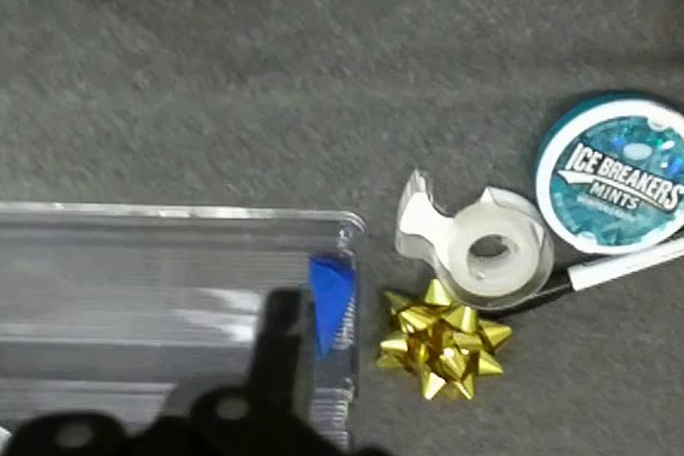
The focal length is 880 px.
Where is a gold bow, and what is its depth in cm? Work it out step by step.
Pixel: (444, 342)
Endpoints: (392, 314), (486, 376)
Apparent size = √((486 - 392)² + (376 - 314)²) = 113 px
True size ≈ 6.2 cm
Distance from the camera = focal length · true size / apparent size = 880 · 6.2 / 113 = 48.3 cm
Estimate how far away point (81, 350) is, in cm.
47.9
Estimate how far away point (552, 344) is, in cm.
47.9
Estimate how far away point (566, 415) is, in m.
0.504
